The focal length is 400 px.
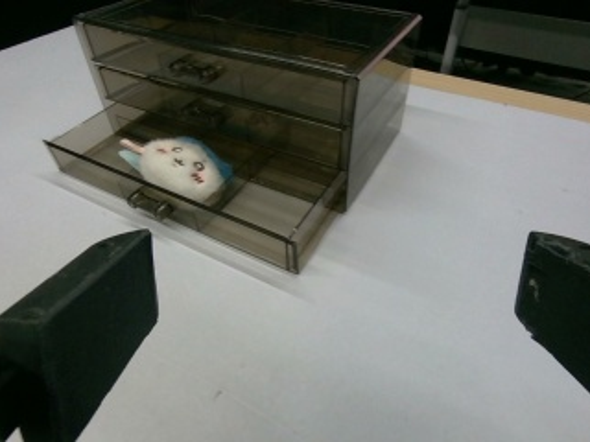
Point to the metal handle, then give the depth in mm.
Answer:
(152, 203), 279 mm

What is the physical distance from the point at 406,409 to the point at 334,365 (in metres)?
0.04

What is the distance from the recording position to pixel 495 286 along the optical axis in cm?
24.4

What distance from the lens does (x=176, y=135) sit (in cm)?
33.3

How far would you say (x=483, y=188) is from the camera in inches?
12.19

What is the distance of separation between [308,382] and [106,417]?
0.326 feet

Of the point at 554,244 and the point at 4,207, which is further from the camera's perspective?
the point at 4,207

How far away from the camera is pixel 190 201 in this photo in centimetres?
25.8

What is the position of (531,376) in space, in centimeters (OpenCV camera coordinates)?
(12.2, 8.0, 20.3)

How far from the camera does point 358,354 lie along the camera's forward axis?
21.4 centimetres

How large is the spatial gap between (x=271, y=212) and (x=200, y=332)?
10.3 centimetres

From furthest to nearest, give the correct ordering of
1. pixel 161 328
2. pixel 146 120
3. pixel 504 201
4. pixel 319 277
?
pixel 146 120 → pixel 504 201 → pixel 319 277 → pixel 161 328

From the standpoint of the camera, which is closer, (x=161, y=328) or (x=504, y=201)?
(x=161, y=328)

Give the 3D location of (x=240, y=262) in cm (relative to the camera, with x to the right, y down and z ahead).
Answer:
(-3.5, 2.7, 26.1)

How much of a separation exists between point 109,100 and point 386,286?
27.8 cm

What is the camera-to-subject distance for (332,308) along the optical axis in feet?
0.77

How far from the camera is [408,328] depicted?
22.4 cm

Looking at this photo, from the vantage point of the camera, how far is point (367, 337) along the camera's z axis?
22.0cm
